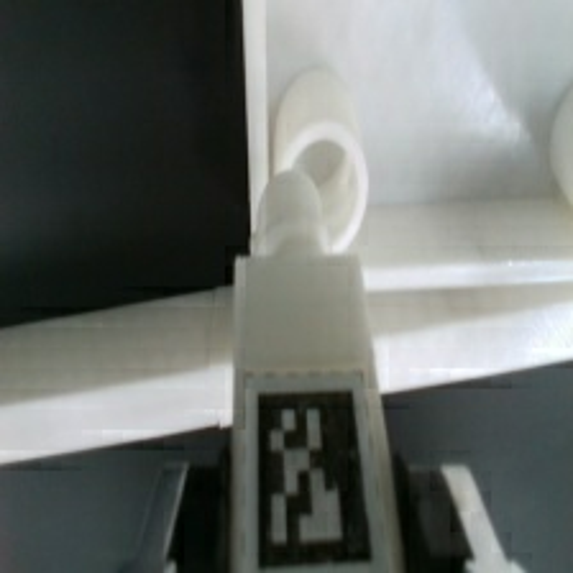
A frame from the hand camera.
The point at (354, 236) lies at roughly 16.7 centimetres from the camera.
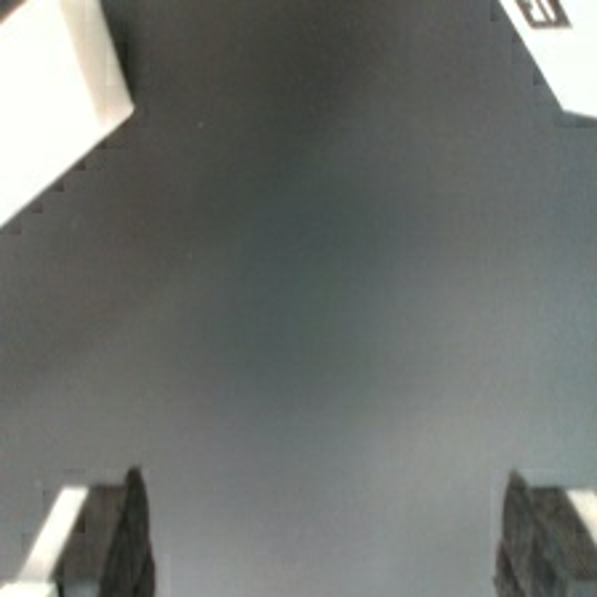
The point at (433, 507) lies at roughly 16.5 centimetres from the camera.
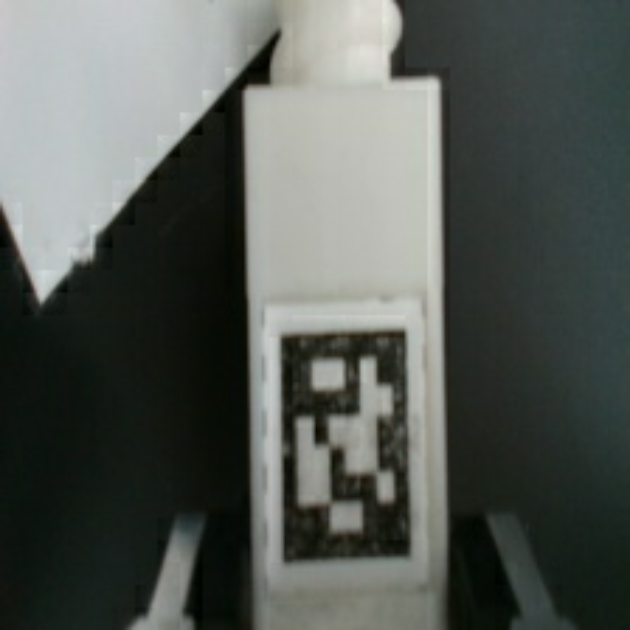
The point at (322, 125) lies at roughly 6.4 centimetres from the camera.
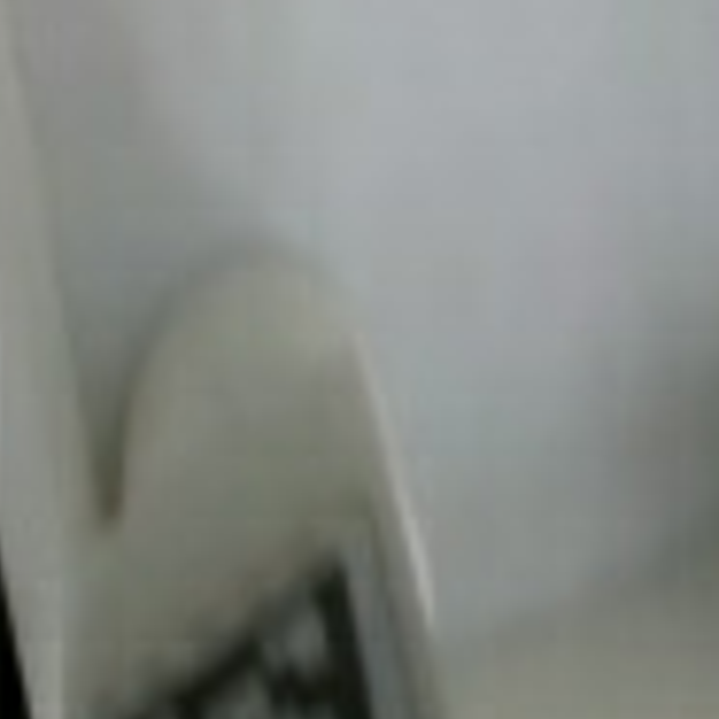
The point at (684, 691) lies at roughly 14.6 centimetres from the camera.
